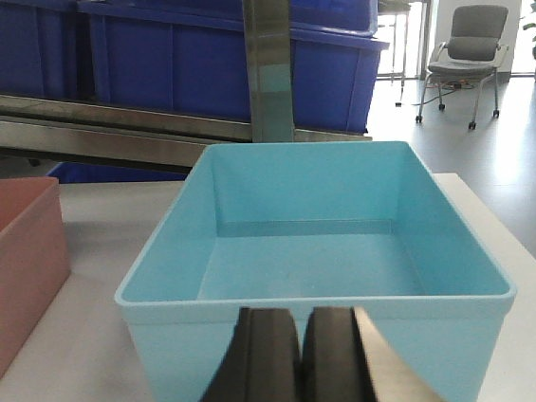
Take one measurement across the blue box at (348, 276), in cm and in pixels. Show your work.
Physical span: about 24.2 cm
Opposite edges: (122, 282), (503, 273)
Span in the image = sqrt((503 - 122)^2 + (282 - 273)^2) = 381 px
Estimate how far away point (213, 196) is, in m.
0.560
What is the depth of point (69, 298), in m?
0.465
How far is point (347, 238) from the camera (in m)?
0.555
